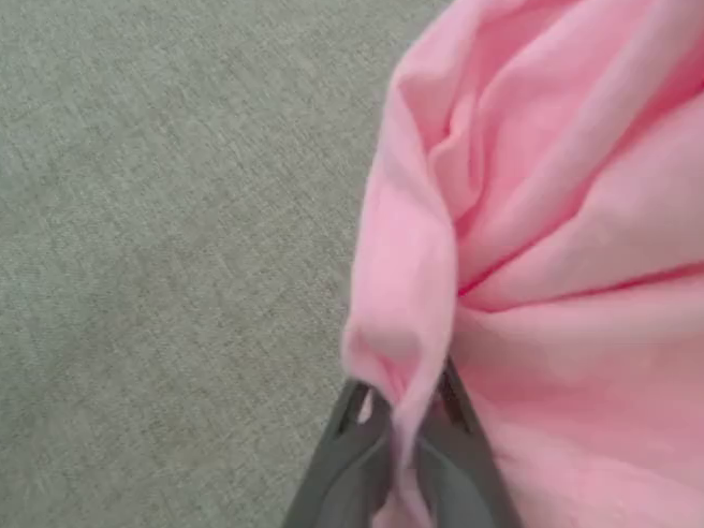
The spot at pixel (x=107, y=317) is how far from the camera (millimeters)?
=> About 153 millimeters.
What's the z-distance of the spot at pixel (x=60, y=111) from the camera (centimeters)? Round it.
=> About 20 centimeters.
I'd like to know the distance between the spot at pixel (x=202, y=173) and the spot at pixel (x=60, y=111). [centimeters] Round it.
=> About 7 centimeters.
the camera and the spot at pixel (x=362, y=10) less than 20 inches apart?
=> Yes.
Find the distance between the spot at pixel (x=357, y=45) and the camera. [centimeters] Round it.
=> About 19 centimeters.
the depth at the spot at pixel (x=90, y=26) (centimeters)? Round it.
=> About 22 centimeters.
